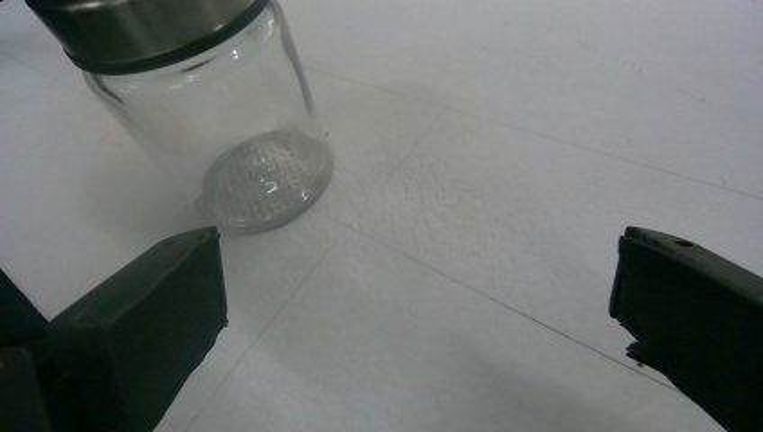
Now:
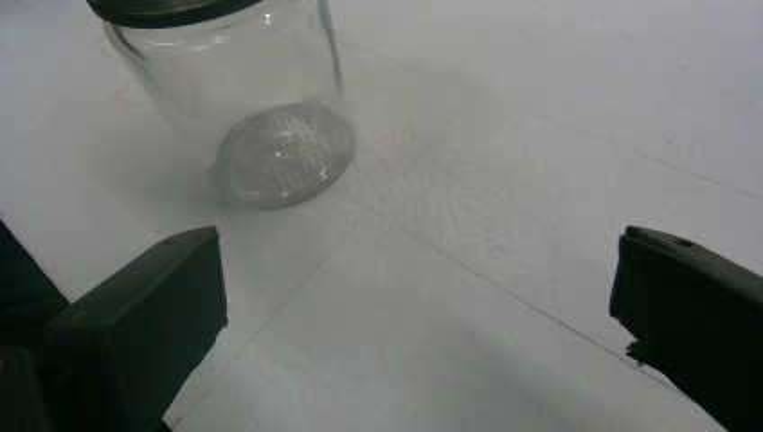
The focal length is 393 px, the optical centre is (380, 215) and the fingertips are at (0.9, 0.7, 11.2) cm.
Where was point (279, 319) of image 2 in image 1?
[266, 338]
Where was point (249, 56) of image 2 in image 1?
[221, 91]
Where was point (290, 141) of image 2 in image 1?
[271, 167]
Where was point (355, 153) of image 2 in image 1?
[333, 174]
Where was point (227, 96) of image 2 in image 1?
[206, 130]
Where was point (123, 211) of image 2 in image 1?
[113, 247]
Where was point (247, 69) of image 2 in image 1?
[221, 103]
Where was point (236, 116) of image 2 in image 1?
[218, 148]
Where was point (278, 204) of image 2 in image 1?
[261, 228]
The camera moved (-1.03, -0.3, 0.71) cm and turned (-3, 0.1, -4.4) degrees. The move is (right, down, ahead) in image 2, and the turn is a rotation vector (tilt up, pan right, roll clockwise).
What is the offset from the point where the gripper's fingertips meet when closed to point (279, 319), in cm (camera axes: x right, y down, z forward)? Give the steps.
Match in image 1: (266, 338)
Lens distortion: small
Without the rotation = (266, 338) rotated by (3, -0.1, 4.4) degrees = (259, 307)
Parallax in x = 259 - 279 = -20 px
Pixels from centre = 259 - 380 = -121 px
Depth = (focal length * move right - pixels from centre * move ahead) / parallax = (393 * (-1.03) - (-121) * 0.71) / (-20) = (-404.79 - (-85.91)) / (-20) = -318.88 / (-20) = 15.9 cm
Right of the camera = (x - centre x) * depth / focal length = (279 - 380) * 15.9 / 393 = -4.1 cm
Down from the camera = (y - centre y) * depth / focal length = (319 - 215) * 15.9 / 393 = 4.2 cm
From the fingertips = (right, down, depth) - fingertips = (-4.1, 4.2, 15.9) - (0.9, 0.7, 11.2) = (-5.0, 3.5, 4.7) cm
Between the fingers? no
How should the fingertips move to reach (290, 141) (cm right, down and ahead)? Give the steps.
Match in image 1: (271, 167)
Lens distortion: small
Without the rotation = (271, 167) rotated by (3, -0.1, 4.4) degrees = (274, 138)
Parallax in x = 274 - 290 = -16 px
Pixels from centre = 274 - 380 = -106 px
Depth = (focal length * move right - pixels from centre * move ahead) / parallax = (393 * (-1.03) - (-106) * 0.71) / (-16) = (-404.79 - (-75.26)) / (-16) = -329.53 / (-16) = 20.6 cm
Right of the camera = (x - centre x) * depth / focal length = (290 - 380) * 20.6 / 393 = -4.7 cm
Down from the camera = (y - centre y) * depth / focal length = (141 - 215) * 20.6 / 393 = -3.9 cm
From the fingertips = (right, down, depth) - fingertips = (-4.7, -3.9, 20.6) - (0.9, 0.7, 11.2) = (-5.6, -4.6, 9.4) cm
Between the fingers? no
